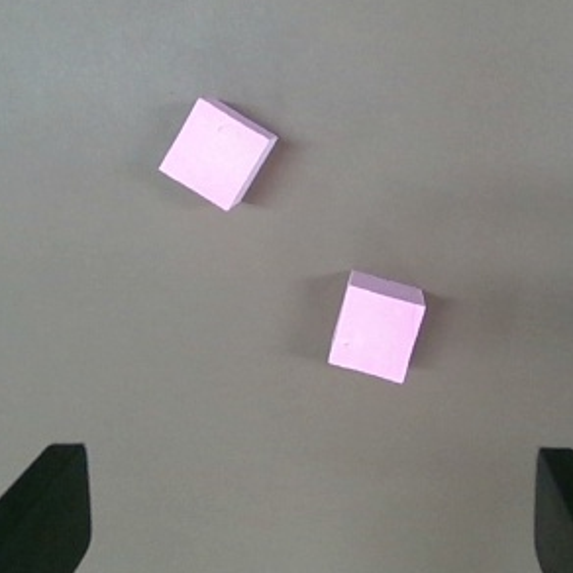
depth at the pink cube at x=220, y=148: 56.4 centimeters
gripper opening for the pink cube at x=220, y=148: 6.2 centimeters
